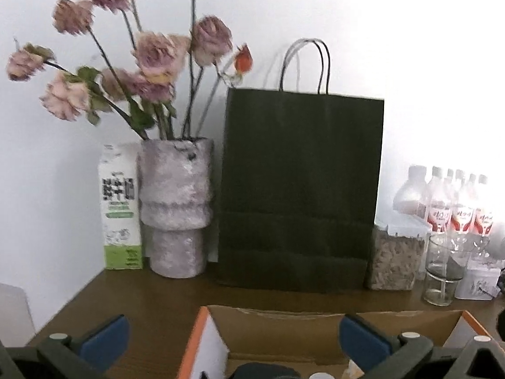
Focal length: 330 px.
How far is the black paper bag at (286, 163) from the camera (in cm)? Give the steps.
True size: about 24.7 cm
Edges: (223, 159), (379, 170)
Size in the image = sqrt((379 - 223)^2 + (170 - 159)^2) = 156 px
Depth = focal length * true size / size in the image = 330 * 24.7 / 156 = 52.2 cm
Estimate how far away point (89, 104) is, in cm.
44.2
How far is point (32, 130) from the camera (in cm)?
64.2
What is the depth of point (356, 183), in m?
0.489
